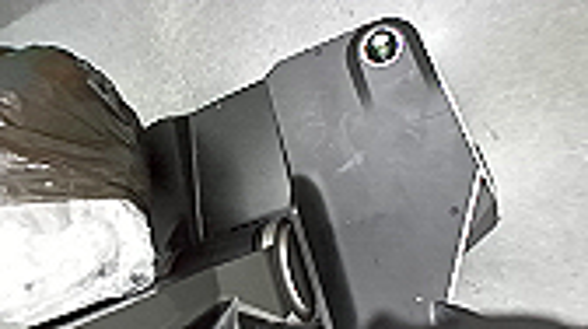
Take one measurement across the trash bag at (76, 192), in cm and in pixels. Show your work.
True size ≈ 27.1 cm
Edge pixels: (76, 306), (77, 61)
Apparent size = √((77 − 76)² + (306 − 61)²) = 245 px
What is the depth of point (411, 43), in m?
0.419
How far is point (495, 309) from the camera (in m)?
0.603
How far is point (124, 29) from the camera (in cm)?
98.2
